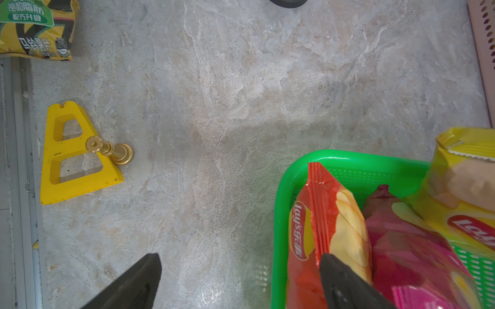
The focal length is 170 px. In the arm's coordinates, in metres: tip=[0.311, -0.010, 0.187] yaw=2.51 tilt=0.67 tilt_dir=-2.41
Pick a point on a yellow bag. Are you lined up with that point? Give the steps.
Yellow bag: at (36, 23)
Going straight down, the gripper lands at: (222, 218)
Offset right in the image: about -0.229 m
Offset up in the image: about 0.227 m
Image right, in the arm's axes = (cos(yaw), sin(yaw)) = (cos(2.51), sin(2.51)) = (-0.807, 0.590)
Image up, in the arm's axes = (-sin(yaw), cos(yaw)) = (-0.590, -0.807)
Move = offset right * image right + offset up * image up = -0.229 * (-0.807, 0.590) + 0.227 * (-0.590, -0.807) = (0.051, -0.318) m
Goal = tip + move = (0.311, -0.010) + (0.051, -0.318) = (0.362, -0.328) m
Length of the move = sqrt(0.051^2 + (-0.318)^2) = 0.322 m
Lined up (within 0.02 m)? 0.322 >= 0.02, so no
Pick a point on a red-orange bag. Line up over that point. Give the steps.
Red-orange bag: at (325, 205)
Going straight down, the gripper lands at: (222, 218)
Offset right in the image: about 0.061 m
Offset up in the image: about 0.026 m
Image right, in the arm's axes = (cos(yaw), sin(yaw)) = (cos(2.51), sin(2.51)) = (-0.807, 0.590)
Image up, in the arm's axes = (-sin(yaw), cos(yaw)) = (-0.590, -0.807)
Move = offset right * image right + offset up * image up = 0.061 * (-0.807, 0.590) + 0.026 * (-0.590, -0.807) = (-0.065, 0.015) m
Goal = tip + move = (0.311, -0.010) + (-0.065, 0.015) = (0.246, 0.005) m
Length of the move = sqrt((-0.065)^2 + 0.015^2) = 0.067 m
Lined up before moving (within 0.02 m)? 0.067 >= 0.02, so no
